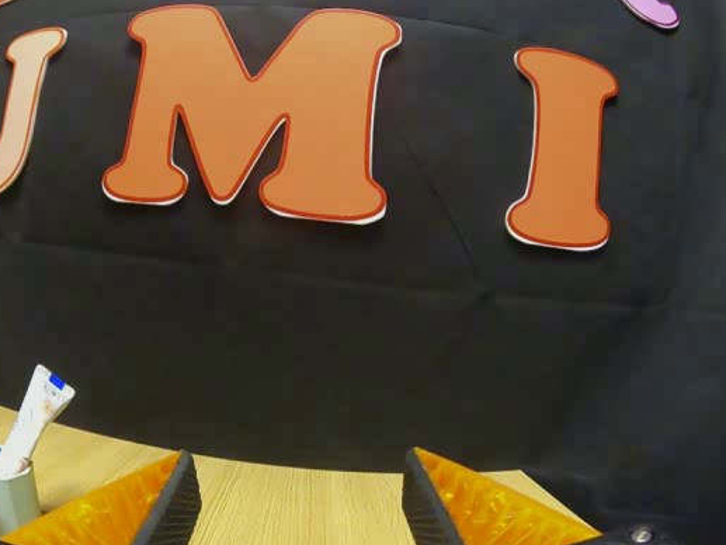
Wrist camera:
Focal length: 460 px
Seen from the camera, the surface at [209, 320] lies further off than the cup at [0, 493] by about 289mm.
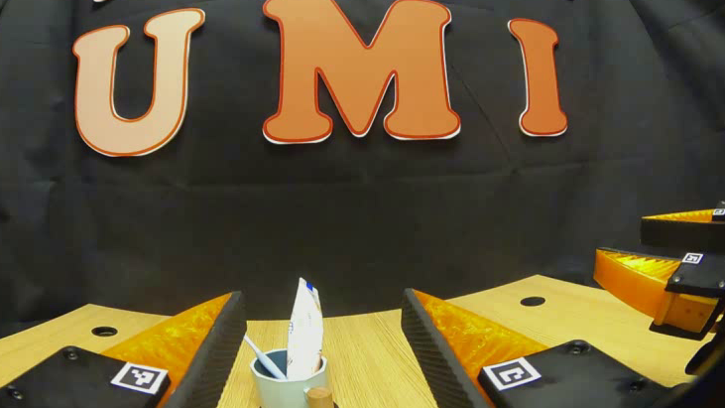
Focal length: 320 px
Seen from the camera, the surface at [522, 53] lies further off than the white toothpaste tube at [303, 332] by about 291mm.
